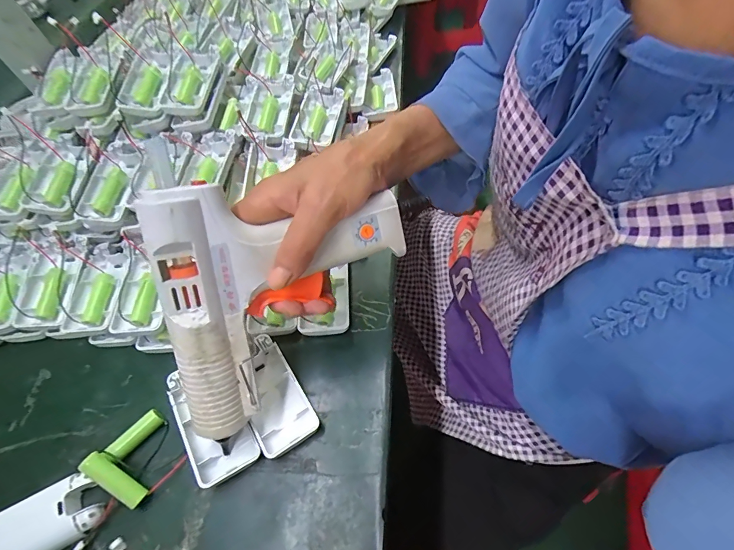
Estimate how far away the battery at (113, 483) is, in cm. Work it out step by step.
Edge pixels: (86, 456), (143, 500)
True size ≈ 5.1 cm
Size in the image = √((143 − 86)² + (500 − 456)²) = 72 px
Focal length ≈ 390 px
Distance = focal length × true size ÷ size in the image = 390 × 5.1 ÷ 72 = 27.6 cm
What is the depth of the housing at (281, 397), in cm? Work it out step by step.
Edge pixels: (256, 337), (311, 435)
True size ≈ 9.1 cm
Size in the image = √((311 − 256)² + (435 − 337)²) = 112 px
Distance = focal length × true size ÷ size in the image = 390 × 9.1 ÷ 112 = 31.7 cm
